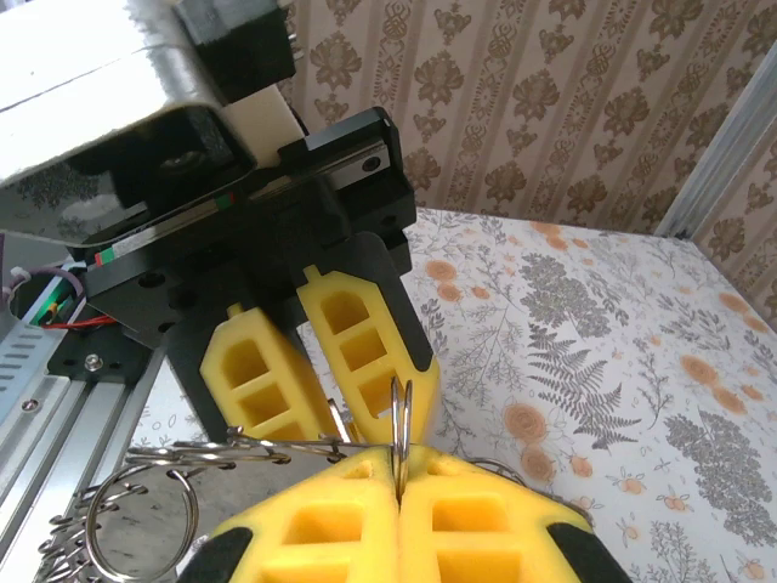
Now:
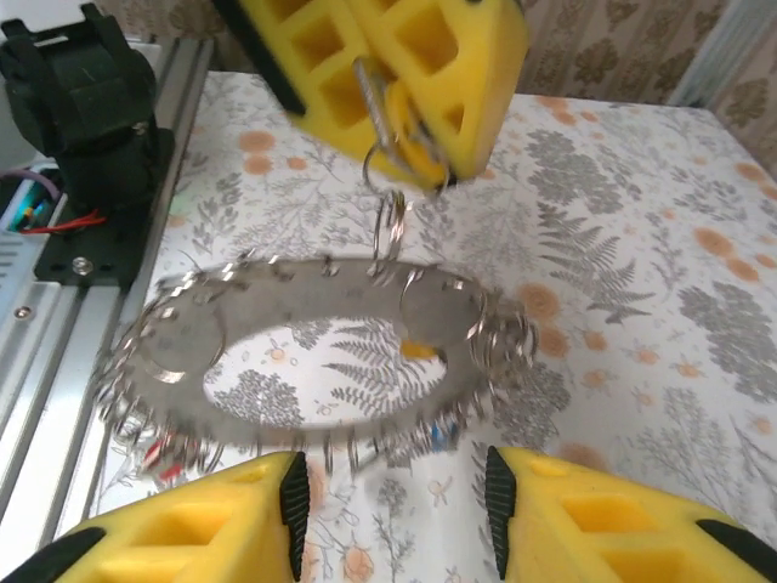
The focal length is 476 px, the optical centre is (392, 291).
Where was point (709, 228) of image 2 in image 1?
[695, 357]
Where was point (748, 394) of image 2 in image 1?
[738, 533]
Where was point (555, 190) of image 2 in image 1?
[546, 311]
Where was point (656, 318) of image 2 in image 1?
[642, 446]
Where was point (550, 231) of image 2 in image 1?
[540, 352]
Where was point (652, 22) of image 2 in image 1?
[636, 164]
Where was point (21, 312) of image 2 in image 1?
[28, 405]
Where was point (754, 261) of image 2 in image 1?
[740, 392]
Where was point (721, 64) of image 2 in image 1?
[701, 203]
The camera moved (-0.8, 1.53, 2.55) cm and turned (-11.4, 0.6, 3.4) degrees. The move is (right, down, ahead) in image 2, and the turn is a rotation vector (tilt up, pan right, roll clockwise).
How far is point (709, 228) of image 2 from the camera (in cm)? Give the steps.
Same point in image 1: (695, 357)
Lens distortion: small
With the camera's turn undone = (695, 357) rotated by (11.4, -0.6, -3.4) degrees = (687, 244)
Disparity in x = 687 - 709 = -22 px
Pixels from centre = 687 - 392 = 295 px
Depth = (focal length × move right - pixels from centre × move ahead) / disparity = (476 × (-0.8) - 295 × 2.55) / (-22) = (-380.8 - 752.25) / (-22) = -1133.05 / (-22) = 51.5 cm
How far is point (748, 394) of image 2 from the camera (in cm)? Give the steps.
Same point in image 1: (738, 533)
Lens distortion: small
With the camera's turn undone = (738, 533) rotated by (11.4, -0.6, -3.4) degrees = (716, 404)
Disparity in x = 716 - 748 = -32 px
Pixels from centre = 716 - 392 = 324 px
Depth = (focal length × move right - pixels from centre × move ahead) / disparity = (476 × (-0.8) - 324 × 2.55) / (-32) = (-380.8 - 826.2) / (-32) = -1207 / (-32) = 37.7 cm
